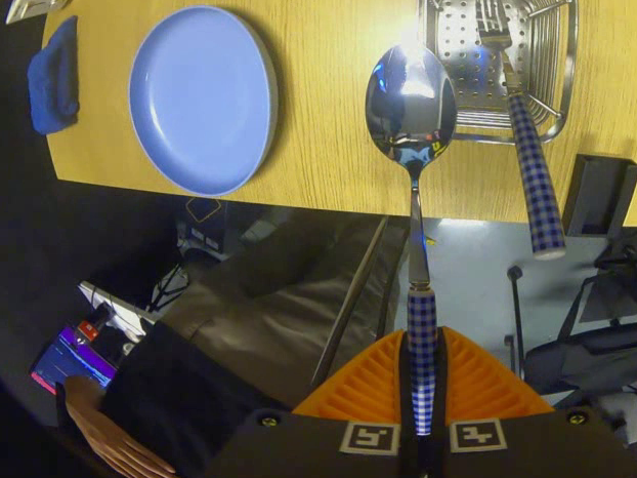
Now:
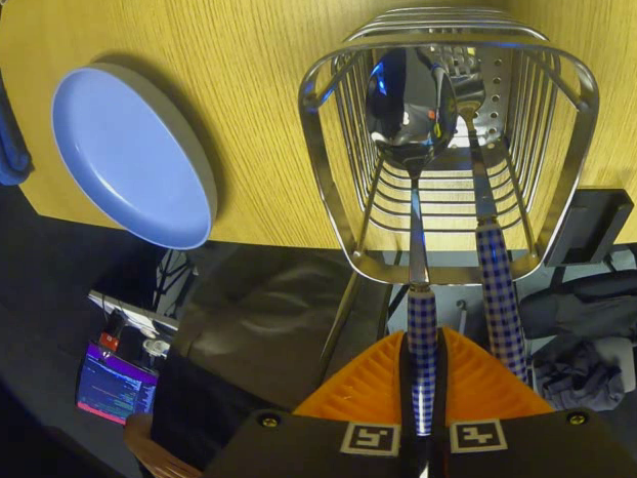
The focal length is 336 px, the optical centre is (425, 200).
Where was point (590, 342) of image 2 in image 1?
[595, 398]
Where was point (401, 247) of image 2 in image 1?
[427, 214]
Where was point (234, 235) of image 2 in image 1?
[270, 195]
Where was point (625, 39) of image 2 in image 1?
[614, 28]
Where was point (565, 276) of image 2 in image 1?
[573, 329]
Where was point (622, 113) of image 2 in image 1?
[620, 85]
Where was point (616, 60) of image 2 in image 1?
[609, 42]
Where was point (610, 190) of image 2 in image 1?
[618, 159]
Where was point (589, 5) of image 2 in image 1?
[587, 4]
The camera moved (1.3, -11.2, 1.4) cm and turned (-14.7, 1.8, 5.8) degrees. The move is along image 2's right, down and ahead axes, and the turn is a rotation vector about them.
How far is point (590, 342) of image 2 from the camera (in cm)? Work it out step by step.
Match in image 1: (595, 398)
Lens distortion: too large to triangulate
Depth by eye ≈ 97.7 cm
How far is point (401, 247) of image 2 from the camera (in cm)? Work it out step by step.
Match in image 1: (427, 214)
Lens distortion: too large to triangulate
Depth by eye ≈ 29.3 cm
